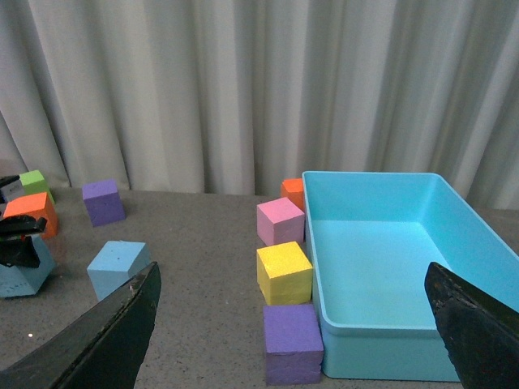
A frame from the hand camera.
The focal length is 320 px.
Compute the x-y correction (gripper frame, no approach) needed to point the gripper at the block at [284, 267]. Right 2.2 cm; down 21.5 cm.
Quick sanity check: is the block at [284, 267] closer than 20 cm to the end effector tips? No.
